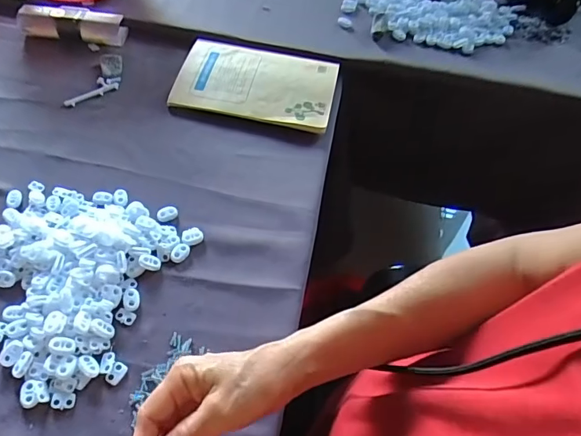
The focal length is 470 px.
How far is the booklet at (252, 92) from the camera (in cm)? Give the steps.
Edges: (178, 71), (332, 99)
True size ~ 21.0 cm
Apparent size = sqrt((332 - 178)**2 + (99 - 71)**2) = 157 px
Depth = focal length * true size / apparent size = 470 * 21.0 / 157 = 62.9 cm
